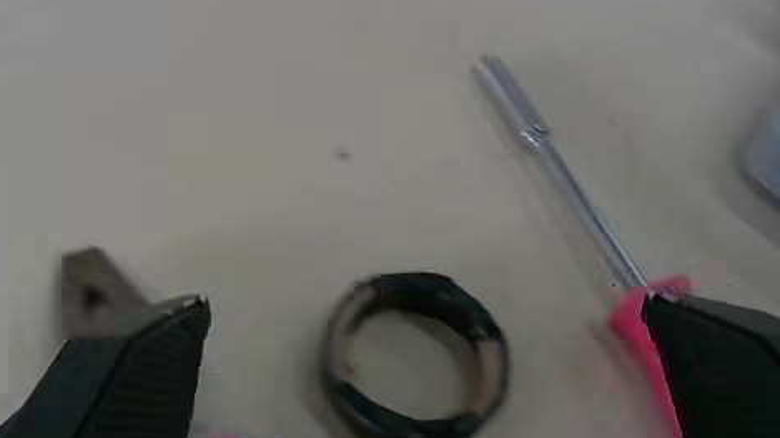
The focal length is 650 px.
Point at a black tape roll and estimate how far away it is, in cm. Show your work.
Position in the image: (426, 293)
Opposite edges: (345, 296), (478, 429)
Size in pixels = sqrt((478 - 345)**2 + (429 - 296)**2) = 188 px
Real size ~ 4.2 cm
Depth = focal length * real size / size in pixels = 650 * 4.2 / 188 = 14.5 cm
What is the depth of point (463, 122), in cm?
19.4
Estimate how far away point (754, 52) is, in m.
0.22
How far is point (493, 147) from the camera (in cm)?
18.9
